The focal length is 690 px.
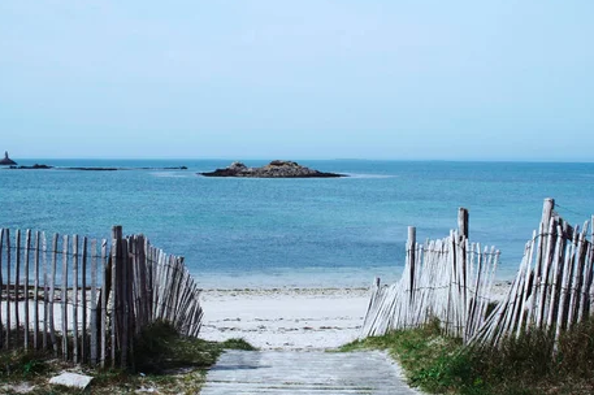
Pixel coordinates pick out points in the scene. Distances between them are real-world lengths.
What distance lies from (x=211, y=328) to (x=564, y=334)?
10483 mm

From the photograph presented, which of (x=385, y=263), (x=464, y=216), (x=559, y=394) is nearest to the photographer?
(x=559, y=394)

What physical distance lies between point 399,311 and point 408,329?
2.33ft

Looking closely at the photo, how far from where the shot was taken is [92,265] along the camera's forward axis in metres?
7.91

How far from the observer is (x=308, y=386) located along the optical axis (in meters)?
7.26

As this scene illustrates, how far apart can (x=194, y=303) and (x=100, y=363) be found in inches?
197

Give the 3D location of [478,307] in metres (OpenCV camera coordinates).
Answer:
(2.21, 1.33, 8.24)

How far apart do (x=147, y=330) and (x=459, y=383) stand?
3.93 metres

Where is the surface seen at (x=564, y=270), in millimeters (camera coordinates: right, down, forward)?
(2882, 791, 7308)

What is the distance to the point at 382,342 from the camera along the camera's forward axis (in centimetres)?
1042

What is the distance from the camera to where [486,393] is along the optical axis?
6.70 metres

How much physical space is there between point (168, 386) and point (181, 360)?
1.20 m

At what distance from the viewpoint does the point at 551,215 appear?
7.50 m

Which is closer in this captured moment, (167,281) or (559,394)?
(559,394)

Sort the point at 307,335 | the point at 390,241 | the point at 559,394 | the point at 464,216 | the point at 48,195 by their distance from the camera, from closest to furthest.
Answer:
the point at 559,394 < the point at 464,216 < the point at 307,335 < the point at 390,241 < the point at 48,195

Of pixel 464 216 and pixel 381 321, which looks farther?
pixel 381 321

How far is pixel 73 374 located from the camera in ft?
23.4

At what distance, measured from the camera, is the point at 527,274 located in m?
7.46

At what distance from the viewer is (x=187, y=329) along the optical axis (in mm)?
12039

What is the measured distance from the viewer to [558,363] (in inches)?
277

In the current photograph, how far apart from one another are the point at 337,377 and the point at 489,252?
2403 mm

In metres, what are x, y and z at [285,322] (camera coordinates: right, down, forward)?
(-0.30, 3.22, 17.50)

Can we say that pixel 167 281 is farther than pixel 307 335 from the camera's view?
No
